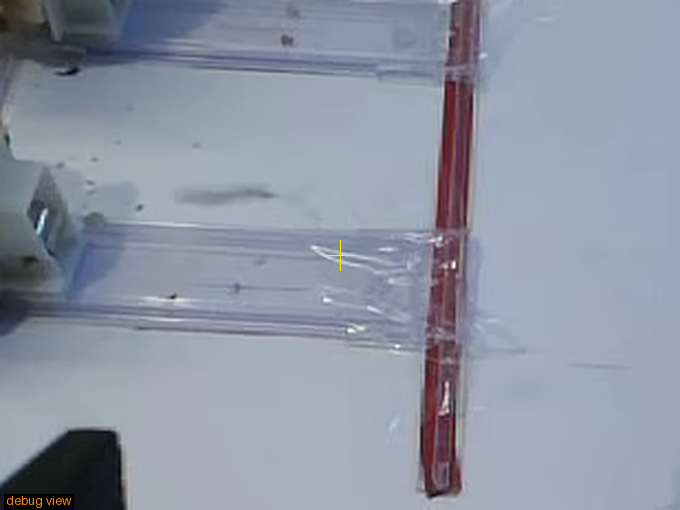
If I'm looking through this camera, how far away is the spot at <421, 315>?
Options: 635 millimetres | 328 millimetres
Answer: 328 millimetres
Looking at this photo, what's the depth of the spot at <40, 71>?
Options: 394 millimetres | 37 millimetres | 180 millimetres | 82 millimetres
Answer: 394 millimetres
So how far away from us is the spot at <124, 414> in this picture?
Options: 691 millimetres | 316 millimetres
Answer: 316 millimetres
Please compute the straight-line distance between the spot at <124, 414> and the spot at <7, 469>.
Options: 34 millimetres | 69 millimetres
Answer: 34 millimetres
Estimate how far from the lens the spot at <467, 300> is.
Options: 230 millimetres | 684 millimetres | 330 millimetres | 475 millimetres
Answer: 330 millimetres
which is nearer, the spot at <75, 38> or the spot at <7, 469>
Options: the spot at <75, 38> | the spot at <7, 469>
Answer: the spot at <7, 469>
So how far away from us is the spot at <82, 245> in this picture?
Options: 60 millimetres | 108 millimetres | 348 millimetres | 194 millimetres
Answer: 348 millimetres
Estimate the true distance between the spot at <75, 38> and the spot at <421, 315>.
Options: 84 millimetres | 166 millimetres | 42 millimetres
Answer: 166 millimetres
